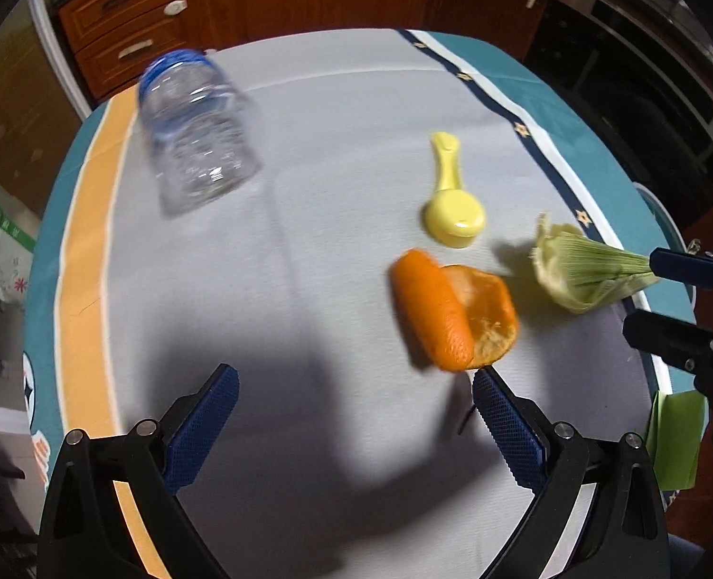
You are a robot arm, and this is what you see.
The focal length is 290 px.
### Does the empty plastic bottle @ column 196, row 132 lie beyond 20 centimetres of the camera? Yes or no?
no

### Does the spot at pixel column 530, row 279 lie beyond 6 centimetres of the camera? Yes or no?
yes

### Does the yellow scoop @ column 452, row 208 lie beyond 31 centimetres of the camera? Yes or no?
no

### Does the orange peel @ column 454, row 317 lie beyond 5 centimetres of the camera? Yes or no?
yes

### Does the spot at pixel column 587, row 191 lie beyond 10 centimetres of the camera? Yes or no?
yes

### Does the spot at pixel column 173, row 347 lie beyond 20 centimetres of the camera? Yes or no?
no

